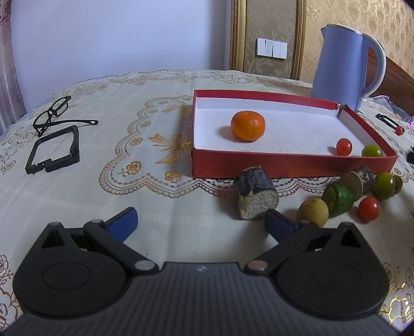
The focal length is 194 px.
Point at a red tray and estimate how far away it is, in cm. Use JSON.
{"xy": [290, 164], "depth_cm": 17.6}
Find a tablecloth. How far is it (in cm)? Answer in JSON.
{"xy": [160, 207], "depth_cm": 16.1}
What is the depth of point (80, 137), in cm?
26.1
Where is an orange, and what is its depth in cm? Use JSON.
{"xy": [248, 126], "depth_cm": 22.7}
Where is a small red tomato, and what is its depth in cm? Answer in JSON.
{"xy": [343, 147], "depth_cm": 21.6}
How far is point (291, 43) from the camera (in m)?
0.771
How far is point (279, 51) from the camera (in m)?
0.788
